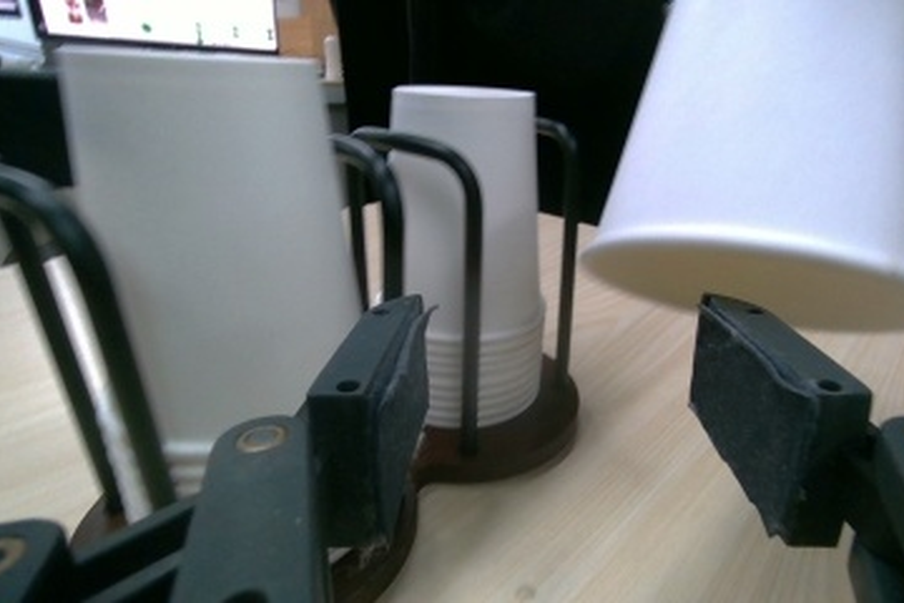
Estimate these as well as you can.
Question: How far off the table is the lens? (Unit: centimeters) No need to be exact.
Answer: 16

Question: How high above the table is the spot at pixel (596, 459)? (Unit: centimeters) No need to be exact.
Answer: 0

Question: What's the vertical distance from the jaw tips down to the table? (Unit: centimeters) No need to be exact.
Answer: 10

